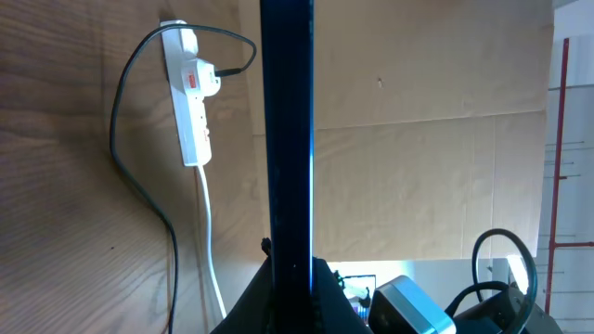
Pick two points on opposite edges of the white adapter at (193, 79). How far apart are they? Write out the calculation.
Physical size ≈ 19.6 cm
Opposite edges: (185, 28), (208, 161)
Apparent size = √((208 − 185)² + (161 − 28)²) = 135 px
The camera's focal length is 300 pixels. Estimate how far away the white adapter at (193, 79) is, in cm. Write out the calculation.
Depth = focal length × physical size ÷ apparent size = 300 × 19.6 ÷ 135 = 43.6 cm
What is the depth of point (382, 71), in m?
0.819
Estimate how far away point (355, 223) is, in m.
0.912
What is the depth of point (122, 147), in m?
0.321
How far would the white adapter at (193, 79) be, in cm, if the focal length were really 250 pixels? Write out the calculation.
Depth = focal length × physical size ÷ apparent size = 250 × 19.6 ÷ 135 = 36.3 cm
